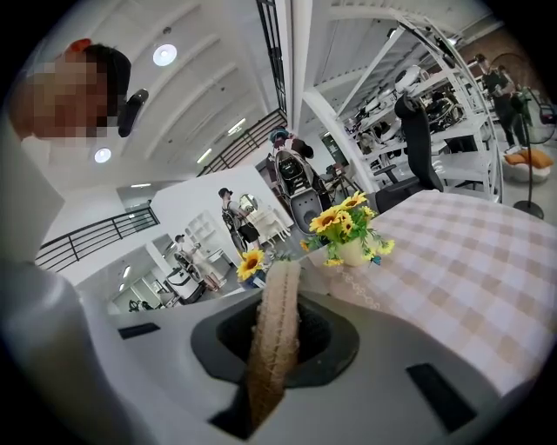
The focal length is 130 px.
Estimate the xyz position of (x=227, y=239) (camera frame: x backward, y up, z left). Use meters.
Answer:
(-3.804, -0.474, 1.535)

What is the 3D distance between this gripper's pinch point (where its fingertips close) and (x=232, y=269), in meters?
4.062

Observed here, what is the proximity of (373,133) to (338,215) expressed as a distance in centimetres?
277.9

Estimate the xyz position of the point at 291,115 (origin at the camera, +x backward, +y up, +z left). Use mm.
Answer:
(-3052, 3024, -369)

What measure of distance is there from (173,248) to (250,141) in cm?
650.7

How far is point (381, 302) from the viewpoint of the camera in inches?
7.45

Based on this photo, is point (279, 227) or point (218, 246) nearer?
point (279, 227)

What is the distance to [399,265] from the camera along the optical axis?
0.224 m

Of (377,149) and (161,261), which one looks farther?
(161,261)

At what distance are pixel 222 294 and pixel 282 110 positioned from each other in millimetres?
6099

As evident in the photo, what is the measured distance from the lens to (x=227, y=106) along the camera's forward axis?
15.581 ft

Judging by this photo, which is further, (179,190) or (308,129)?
(308,129)

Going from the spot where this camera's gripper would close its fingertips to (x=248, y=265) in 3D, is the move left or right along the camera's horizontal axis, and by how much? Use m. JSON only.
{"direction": "left", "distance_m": 0.084}

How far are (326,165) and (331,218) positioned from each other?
231.74 inches

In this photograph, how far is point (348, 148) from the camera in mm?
2024

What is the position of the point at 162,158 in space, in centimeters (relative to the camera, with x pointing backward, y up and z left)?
(-495.5, 328.6, 585.6)

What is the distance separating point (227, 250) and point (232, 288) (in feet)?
4.019

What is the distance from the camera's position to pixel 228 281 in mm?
3141

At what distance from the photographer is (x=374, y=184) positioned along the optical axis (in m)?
2.160

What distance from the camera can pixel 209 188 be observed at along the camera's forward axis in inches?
133.65

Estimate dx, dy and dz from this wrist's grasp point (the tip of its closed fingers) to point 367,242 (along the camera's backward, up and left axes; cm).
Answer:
(-13.7, 1.5, -19.2)

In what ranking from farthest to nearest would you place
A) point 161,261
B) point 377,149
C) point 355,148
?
point 161,261
point 355,148
point 377,149

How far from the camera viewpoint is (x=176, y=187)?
342.6cm

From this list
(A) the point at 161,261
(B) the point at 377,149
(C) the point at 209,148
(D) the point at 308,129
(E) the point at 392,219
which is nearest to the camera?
(E) the point at 392,219

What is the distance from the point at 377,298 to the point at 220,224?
396.0 cm

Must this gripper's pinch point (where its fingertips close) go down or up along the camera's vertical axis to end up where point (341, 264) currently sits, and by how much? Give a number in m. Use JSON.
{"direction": "down", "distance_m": 0.066}

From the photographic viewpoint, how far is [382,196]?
1.056 metres
